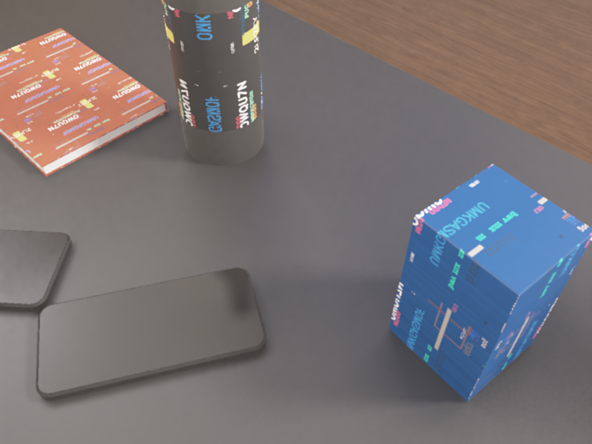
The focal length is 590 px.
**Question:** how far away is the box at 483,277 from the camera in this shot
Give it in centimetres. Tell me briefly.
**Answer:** I'd say 31.8 cm.

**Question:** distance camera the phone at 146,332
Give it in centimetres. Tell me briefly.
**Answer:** 41.6 cm from the camera.

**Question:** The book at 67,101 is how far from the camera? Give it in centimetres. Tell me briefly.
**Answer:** It's 59.3 cm away.

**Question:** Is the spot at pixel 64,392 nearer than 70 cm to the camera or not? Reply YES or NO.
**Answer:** YES

